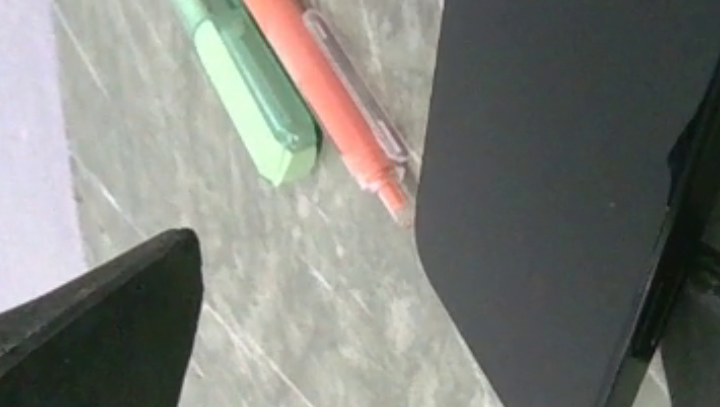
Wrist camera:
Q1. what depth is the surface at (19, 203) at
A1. roughly 47.9 centimetres

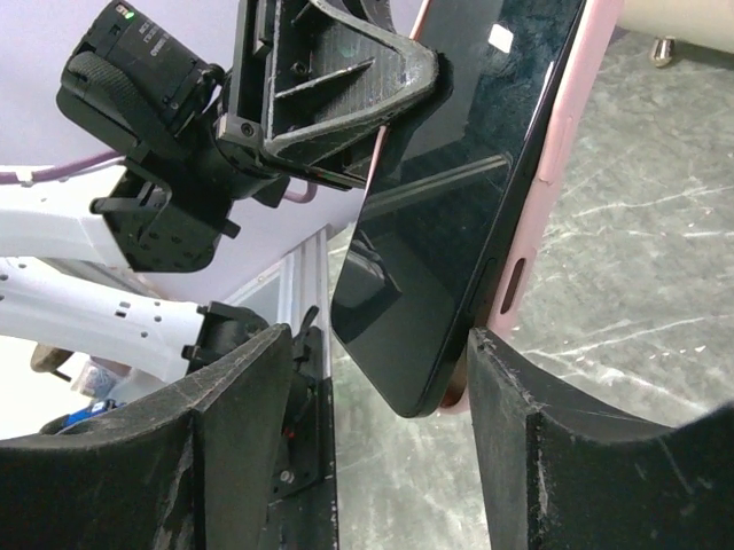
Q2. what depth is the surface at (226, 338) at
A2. roughly 46.6 centimetres

